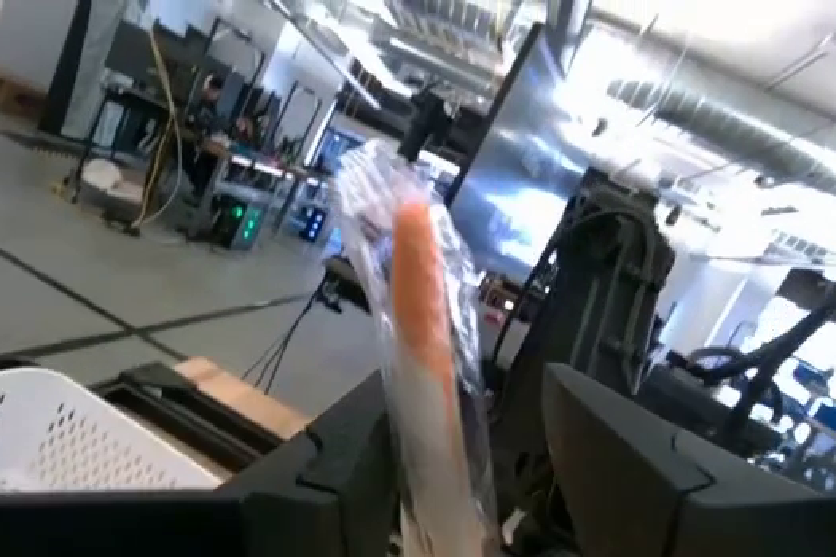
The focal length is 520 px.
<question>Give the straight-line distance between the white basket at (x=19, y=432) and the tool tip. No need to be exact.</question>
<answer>43 cm</answer>
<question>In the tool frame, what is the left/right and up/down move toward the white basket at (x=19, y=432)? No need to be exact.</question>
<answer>left: 31 cm; down: 18 cm</answer>
